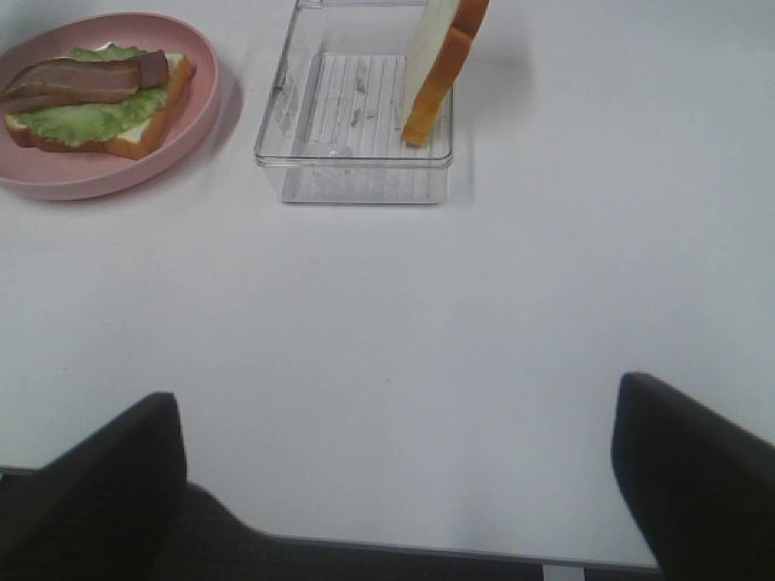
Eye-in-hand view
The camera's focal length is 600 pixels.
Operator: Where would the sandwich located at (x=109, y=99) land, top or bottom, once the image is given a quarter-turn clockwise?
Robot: top
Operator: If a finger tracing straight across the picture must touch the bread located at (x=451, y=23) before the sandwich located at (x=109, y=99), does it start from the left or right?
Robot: right
